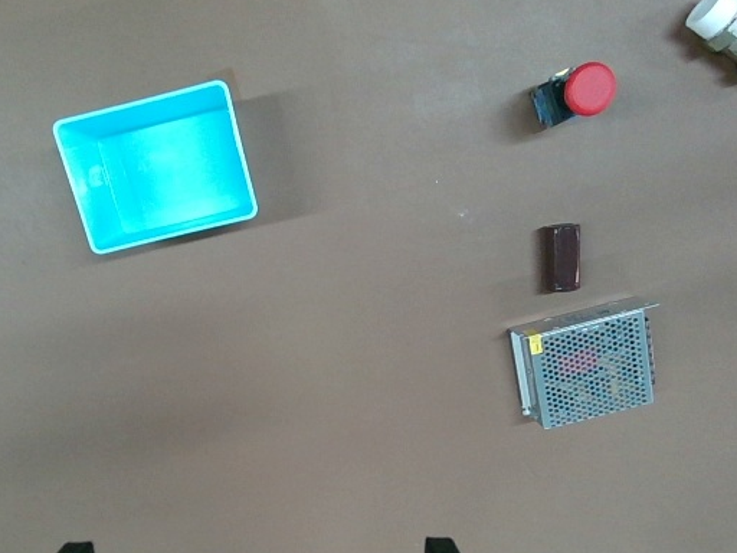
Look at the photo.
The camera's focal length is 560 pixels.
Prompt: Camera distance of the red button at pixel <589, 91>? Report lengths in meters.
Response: The camera is 0.430 meters from the red button at pixel <589, 91>.

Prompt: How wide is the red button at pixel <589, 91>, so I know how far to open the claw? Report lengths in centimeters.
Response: 3.9 centimeters or so.

